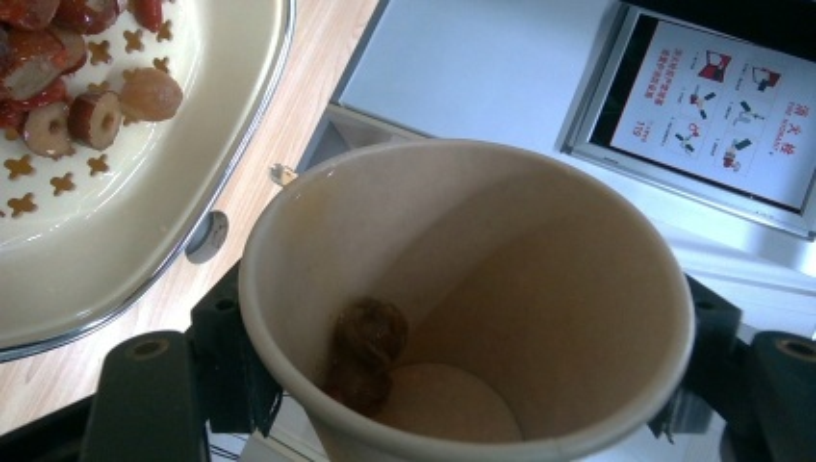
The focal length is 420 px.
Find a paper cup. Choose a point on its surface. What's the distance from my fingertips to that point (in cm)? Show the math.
Where the fingertips would meet: at (440, 255), depth: about 11.2 cm
Paper cup: at (462, 299), depth: about 13.6 cm
Ahead = object depth - fingertip depth = 13.6 - 11.2 = 2.4 cm
Right of the fingertips: about 0.9 cm
Down from the fingertips: about 1.6 cm
Straight-line distance = sqrt(ahead^2 + right^2 + down^2) = sqrt(2.4^2 + 0.9^2 + 1.6^2) = 3.0 cm
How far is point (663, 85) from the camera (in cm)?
135.3
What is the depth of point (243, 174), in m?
0.37
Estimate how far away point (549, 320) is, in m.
0.11
